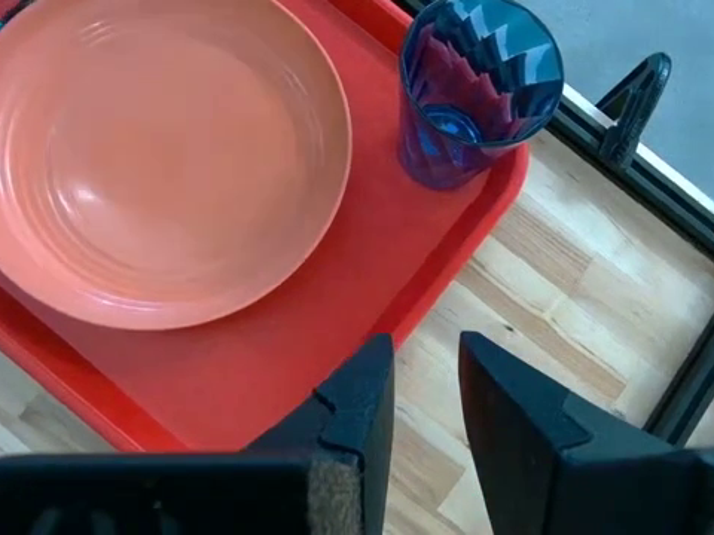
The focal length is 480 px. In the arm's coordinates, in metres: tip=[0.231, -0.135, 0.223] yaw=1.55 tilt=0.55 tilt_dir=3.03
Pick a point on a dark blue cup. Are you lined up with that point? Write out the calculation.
Dark blue cup: pixel (481, 58)
Where the gripper would land: (380, 356)
Offset right in the picture ≈ 0.056 m
Offset up in the picture ≈ 0.177 m
Picture right, in the arm's axes = (cos(yaw), sin(yaw)) = (cos(1.55), sin(1.55)) = (0.021, 1.000)
Picture up, in the arm's axes = (-sin(yaw), cos(yaw)) = (-1.000, 0.021)
Move = offset right · picture right + offset up · picture up = 0.056 · (0.021, 1.000) + 0.177 · (-1.000, 0.021) = (-0.176, 0.060) m
Goal = tip + move = (0.231, -0.135) + (-0.176, 0.060) = (0.055, -0.075) m
Distance to move = √((-0.176)² + 0.060²) = 0.186 m
Lined up (within 0.02 m)? 0.186 ≥ 0.02, so no
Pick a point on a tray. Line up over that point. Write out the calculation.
Tray: pixel (186, 388)
Where the gripper would land: (380, 356)
Offset right in the picture ≈ -0.132 m
Offset up in the picture ≈ -0.023 m
Picture right, in the arm's axes = (cos(yaw), sin(yaw)) = (cos(1.55), sin(1.55)) = (0.021, 1.000)
Picture up, in the arm's axes = (-sin(yaw), cos(yaw)) = (-1.000, 0.021)
Move = offset right · picture right + offset up · picture up = -0.132 · (0.021, 1.000) + (-0.023) · (-1.000, 0.021) = (0.020, -0.132) m
Goal = tip + move = (0.231, -0.135) + (0.020, -0.132) = (0.251, -0.267) m
Distance to move = √(0.020² + (-0.132)²) = 0.134 m
Already lined up (within 0.02 m)? 0.134 ≥ 0.02, so no
